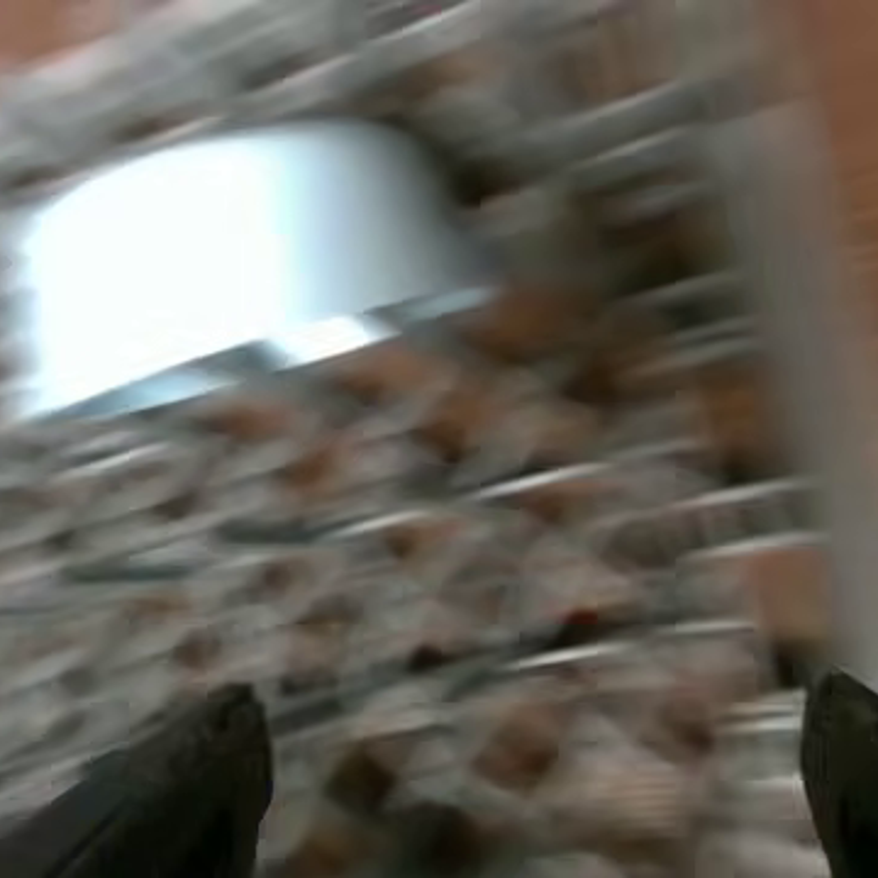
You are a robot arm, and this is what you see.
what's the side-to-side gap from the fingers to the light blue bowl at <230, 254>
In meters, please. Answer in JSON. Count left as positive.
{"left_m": 0.077}
